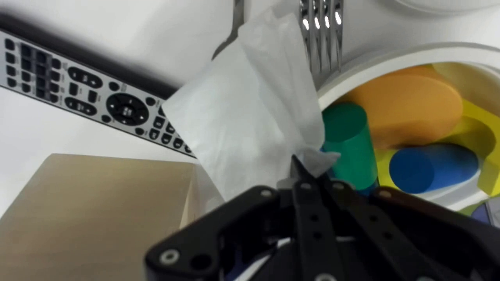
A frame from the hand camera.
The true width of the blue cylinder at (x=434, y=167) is 2.9 centimeters.
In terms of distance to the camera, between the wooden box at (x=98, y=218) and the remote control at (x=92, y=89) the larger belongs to the wooden box.
